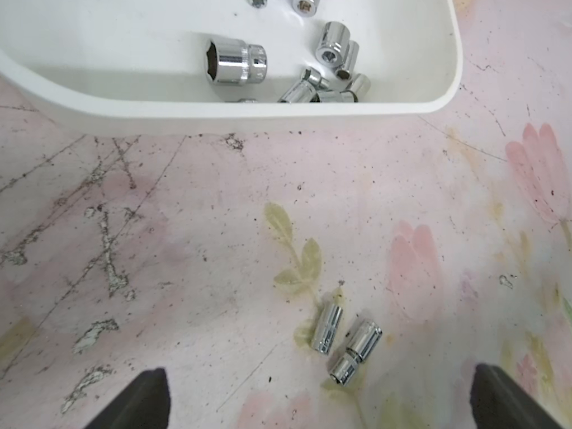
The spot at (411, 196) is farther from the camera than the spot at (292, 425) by 6 centimeters.
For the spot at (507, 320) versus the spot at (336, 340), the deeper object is the spot at (507, 320).
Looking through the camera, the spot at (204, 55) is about 22 centimeters away.
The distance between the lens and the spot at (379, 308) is 25 centimeters.
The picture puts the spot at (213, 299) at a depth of 21 centimeters.
